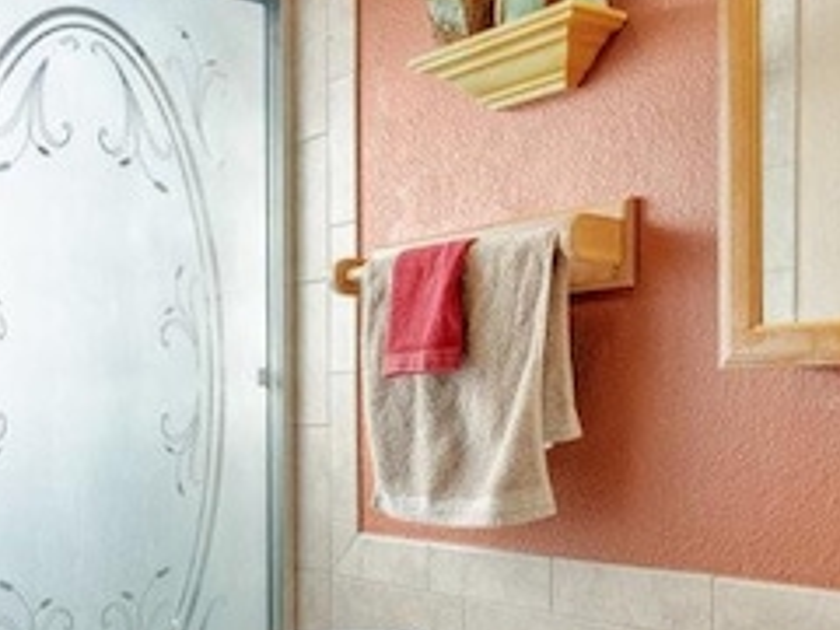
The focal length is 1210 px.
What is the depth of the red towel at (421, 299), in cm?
167.8
